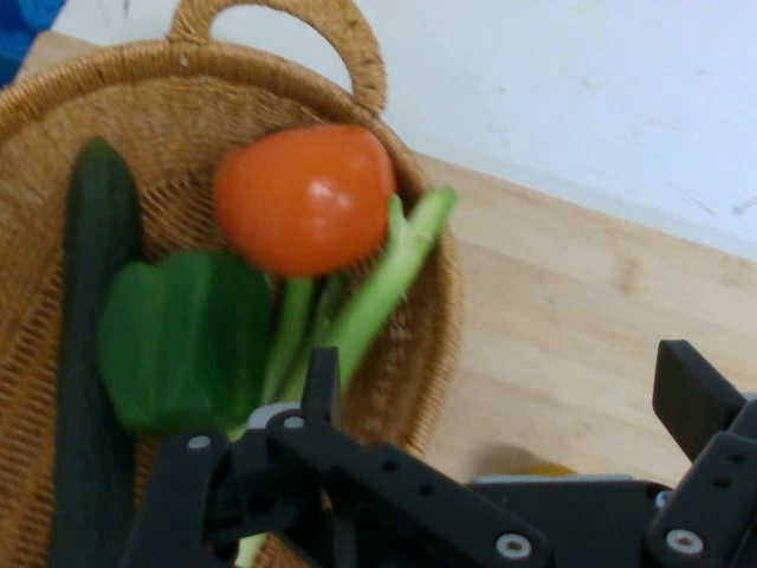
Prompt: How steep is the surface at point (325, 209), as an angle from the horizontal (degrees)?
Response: 33

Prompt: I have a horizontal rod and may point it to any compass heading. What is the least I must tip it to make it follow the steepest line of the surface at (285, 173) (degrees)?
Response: 16

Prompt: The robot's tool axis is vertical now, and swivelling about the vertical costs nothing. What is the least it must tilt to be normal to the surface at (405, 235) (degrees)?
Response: 27

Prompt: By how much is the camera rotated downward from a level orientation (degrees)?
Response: 74

